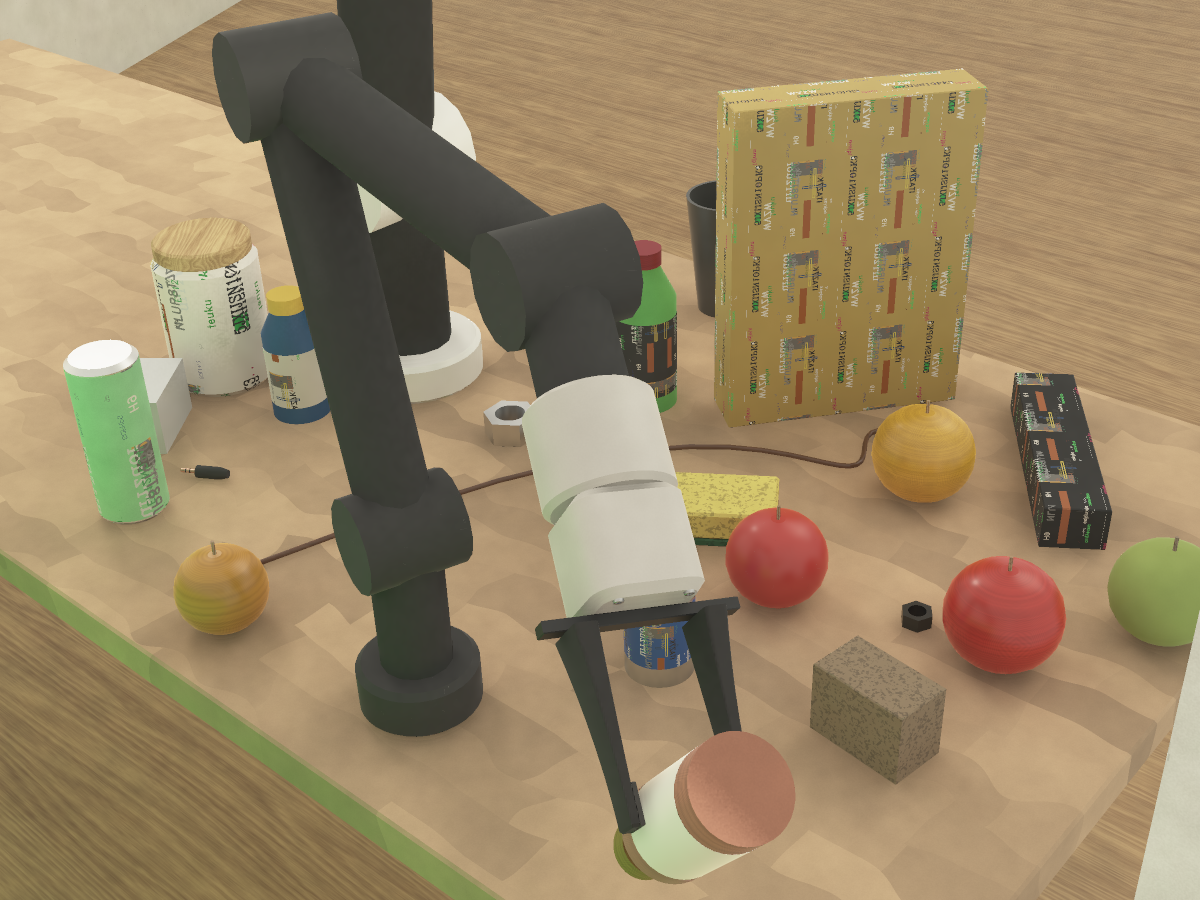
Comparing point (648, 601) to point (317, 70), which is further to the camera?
point (317, 70)

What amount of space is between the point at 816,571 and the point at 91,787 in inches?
49.62

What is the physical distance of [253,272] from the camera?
1271mm

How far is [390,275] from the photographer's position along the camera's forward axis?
4.085ft

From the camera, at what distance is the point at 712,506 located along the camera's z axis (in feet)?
3.571

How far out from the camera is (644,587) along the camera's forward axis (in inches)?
25.81

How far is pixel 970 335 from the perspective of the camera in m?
2.885

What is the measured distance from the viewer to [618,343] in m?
0.720

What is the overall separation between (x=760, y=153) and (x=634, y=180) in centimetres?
252.6

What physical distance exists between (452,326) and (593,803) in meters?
0.562

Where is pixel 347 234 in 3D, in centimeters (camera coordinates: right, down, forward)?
(-14.0, -11.9, 83.6)

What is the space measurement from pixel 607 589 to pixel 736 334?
57.0 centimetres

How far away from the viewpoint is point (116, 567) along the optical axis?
1.095 m

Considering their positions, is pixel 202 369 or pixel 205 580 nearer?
pixel 205 580

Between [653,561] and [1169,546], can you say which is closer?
[653,561]

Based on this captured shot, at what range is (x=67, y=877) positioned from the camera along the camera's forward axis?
179.2cm

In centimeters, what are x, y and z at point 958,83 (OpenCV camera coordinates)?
(26.9, -27.5, 113.2)
